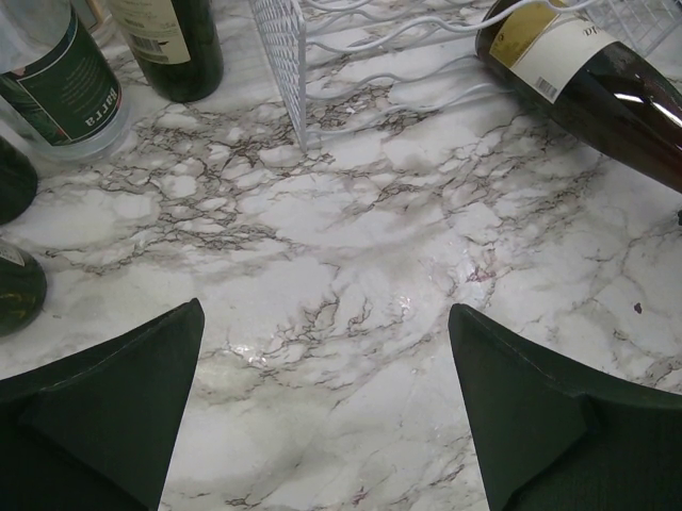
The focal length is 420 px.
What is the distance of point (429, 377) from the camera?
338 millimetres

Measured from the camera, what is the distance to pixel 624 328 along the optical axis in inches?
14.33

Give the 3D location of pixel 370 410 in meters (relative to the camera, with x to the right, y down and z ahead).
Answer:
(0.020, 0.117, 0.326)

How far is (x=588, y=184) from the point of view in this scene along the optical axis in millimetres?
404

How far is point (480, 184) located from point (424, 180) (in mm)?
54

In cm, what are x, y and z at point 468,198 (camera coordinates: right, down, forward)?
(11.5, -5.8, 38.8)

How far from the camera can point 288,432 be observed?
31.6cm

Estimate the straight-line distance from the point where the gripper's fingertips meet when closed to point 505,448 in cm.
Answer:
7.2

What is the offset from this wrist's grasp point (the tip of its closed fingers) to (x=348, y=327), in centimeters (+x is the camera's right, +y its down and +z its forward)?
(1.0, 3.6, 19.5)

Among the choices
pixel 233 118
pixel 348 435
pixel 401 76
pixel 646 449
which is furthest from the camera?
pixel 401 76

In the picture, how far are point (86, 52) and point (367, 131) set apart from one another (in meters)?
0.233

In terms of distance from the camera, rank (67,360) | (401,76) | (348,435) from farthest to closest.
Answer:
1. (401,76)
2. (348,435)
3. (67,360)

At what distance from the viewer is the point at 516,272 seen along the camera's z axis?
371mm

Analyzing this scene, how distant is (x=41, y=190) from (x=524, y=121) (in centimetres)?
45.5

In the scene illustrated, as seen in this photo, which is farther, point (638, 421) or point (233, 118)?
point (233, 118)

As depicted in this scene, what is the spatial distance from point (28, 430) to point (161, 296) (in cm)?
28.8

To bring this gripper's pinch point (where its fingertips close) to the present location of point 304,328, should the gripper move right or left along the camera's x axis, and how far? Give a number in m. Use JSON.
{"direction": "left", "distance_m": 0.026}

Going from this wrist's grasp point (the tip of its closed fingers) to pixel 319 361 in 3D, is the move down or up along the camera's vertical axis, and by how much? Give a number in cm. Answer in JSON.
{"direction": "down", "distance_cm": 6.2}

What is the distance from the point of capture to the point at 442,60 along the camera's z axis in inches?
17.06

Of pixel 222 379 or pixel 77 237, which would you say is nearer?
pixel 222 379

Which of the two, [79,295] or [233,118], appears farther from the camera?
[233,118]

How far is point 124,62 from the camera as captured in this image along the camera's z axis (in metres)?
0.399

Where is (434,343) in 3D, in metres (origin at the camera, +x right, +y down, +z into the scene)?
(0.074, 0.068, 0.346)

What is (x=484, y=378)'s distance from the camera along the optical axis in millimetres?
114

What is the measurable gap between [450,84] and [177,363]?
1.310ft

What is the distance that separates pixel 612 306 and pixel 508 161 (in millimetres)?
162

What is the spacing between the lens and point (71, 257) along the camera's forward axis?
0.341 m
